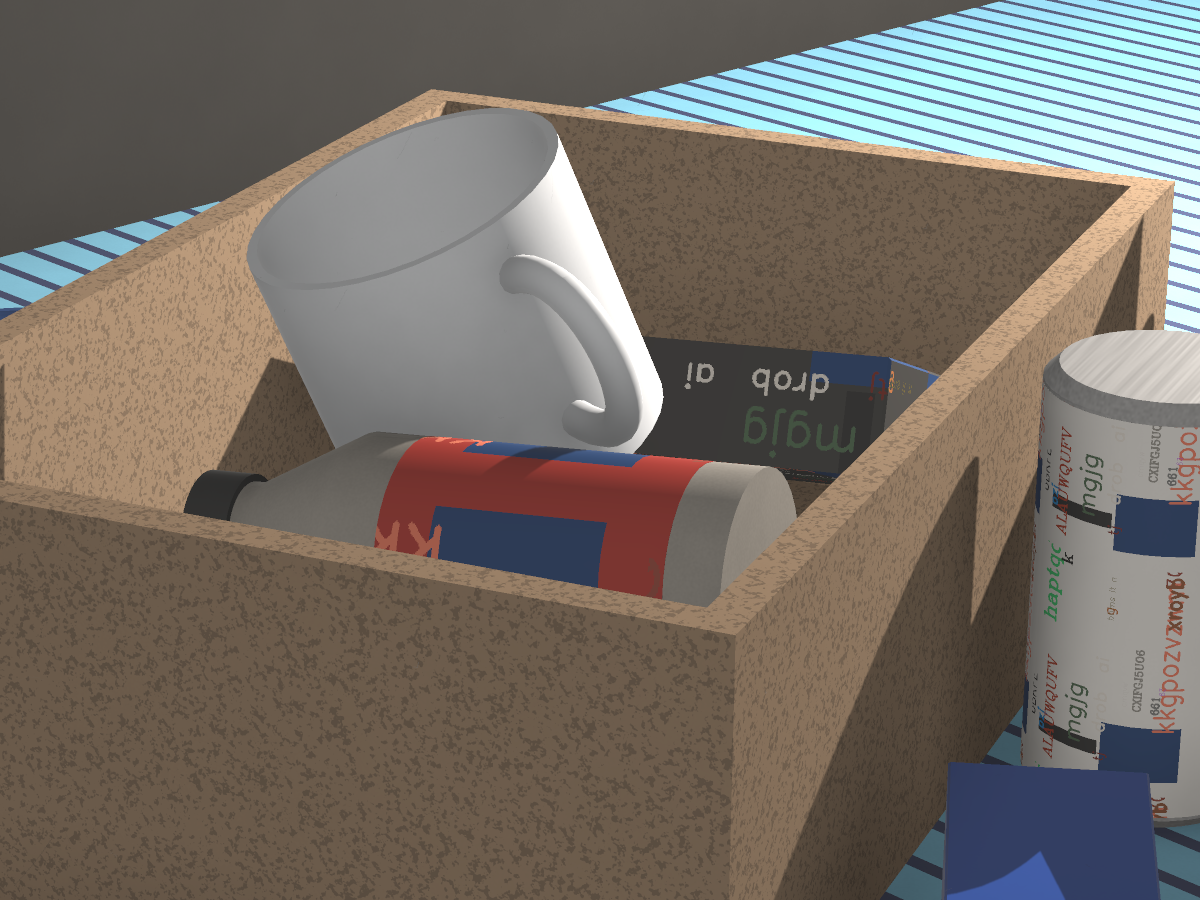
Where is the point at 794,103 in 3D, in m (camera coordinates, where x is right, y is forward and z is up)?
(0.092, 1.592, 0.164)

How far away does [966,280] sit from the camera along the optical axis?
108.4cm

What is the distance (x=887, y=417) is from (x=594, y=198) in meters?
0.183

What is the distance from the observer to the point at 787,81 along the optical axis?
5.347ft

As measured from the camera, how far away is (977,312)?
1086 mm

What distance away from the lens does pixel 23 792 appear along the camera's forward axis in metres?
0.827

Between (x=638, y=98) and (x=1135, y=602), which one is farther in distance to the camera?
(x=638, y=98)

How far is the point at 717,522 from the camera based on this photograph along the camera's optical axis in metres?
0.817

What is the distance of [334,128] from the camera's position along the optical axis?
58.00 inches

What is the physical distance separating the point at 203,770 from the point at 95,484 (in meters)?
0.179

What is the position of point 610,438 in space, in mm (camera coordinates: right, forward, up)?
(3, 878, 3)

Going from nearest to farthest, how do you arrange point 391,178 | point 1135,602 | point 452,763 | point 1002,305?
point 452,763
point 1135,602
point 391,178
point 1002,305

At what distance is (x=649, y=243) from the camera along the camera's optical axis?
112.5 centimetres

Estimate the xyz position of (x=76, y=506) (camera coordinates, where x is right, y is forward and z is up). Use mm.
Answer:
(-124, 797, -13)

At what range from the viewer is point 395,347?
0.877 m

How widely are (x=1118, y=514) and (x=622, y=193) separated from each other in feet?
0.979

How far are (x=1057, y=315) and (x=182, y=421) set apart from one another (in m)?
0.261

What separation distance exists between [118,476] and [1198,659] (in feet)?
1.027

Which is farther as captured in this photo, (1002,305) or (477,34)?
(477,34)

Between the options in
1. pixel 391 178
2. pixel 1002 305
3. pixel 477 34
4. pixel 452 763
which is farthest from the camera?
pixel 477 34

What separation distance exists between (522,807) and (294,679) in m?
0.062

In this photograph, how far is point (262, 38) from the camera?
4.693ft

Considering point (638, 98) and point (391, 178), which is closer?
point (391, 178)
